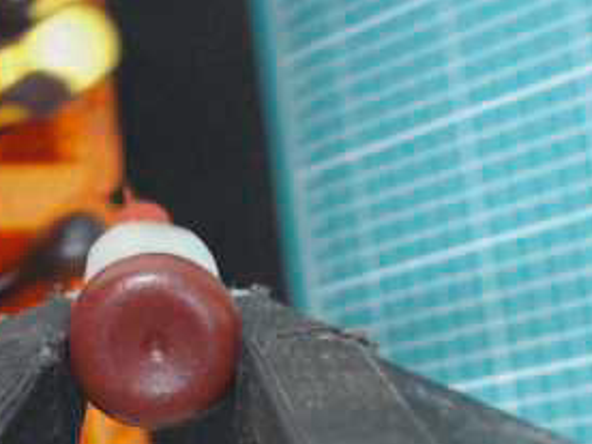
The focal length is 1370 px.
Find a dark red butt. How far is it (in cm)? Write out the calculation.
Pixel: (153, 342)
Edge pixels: (154, 254), (154, 427)
Size in the image = 427 - 254 = 173 px
Real size ≈ 1.8 cm
Distance = focal length * real size / size in the image = 1370 * 1.8 / 173 = 14.3 cm
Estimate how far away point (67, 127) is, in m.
0.439
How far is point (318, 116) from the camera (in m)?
0.561
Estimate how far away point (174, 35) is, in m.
0.624
